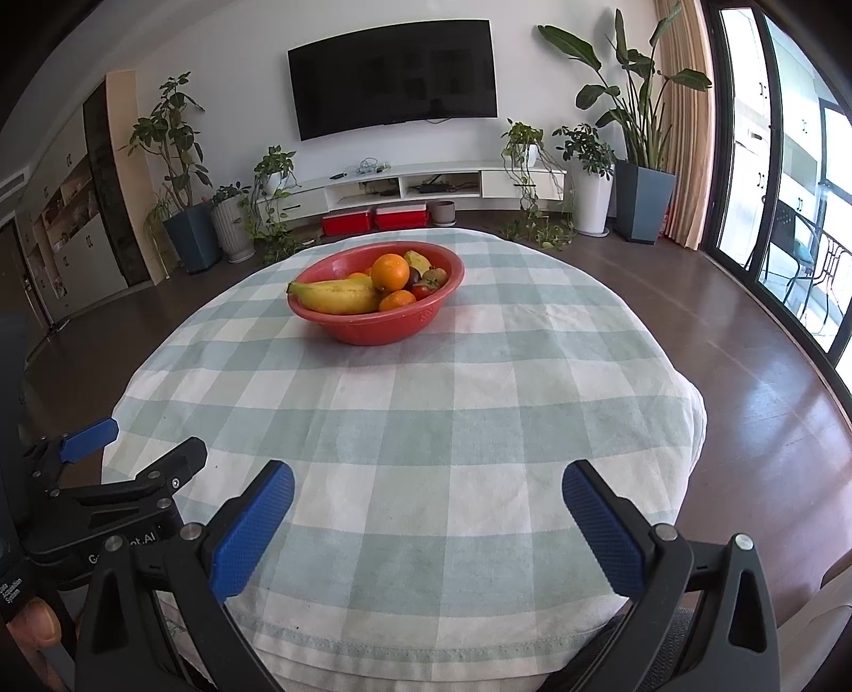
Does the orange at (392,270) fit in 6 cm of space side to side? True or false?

True

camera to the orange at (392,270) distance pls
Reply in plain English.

Its depth is about 30.1 cm.

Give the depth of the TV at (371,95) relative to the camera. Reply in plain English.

I'd estimate 155.1 cm.

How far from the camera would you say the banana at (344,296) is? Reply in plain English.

Roughly 29.5 cm.

